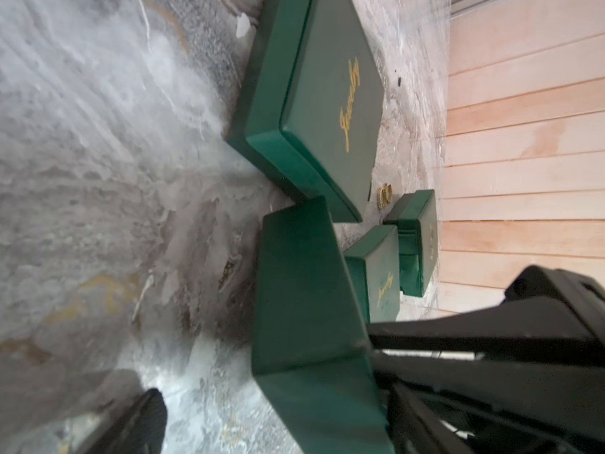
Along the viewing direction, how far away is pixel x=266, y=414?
Roughly 144 mm.
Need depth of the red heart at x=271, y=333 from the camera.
I can't find the red heart in this picture.
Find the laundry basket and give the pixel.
This image doesn't seem to have a laundry basket in it.
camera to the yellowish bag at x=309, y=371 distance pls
I can't see the yellowish bag here.
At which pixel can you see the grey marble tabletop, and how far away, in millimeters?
x=13, y=156, 62 mm
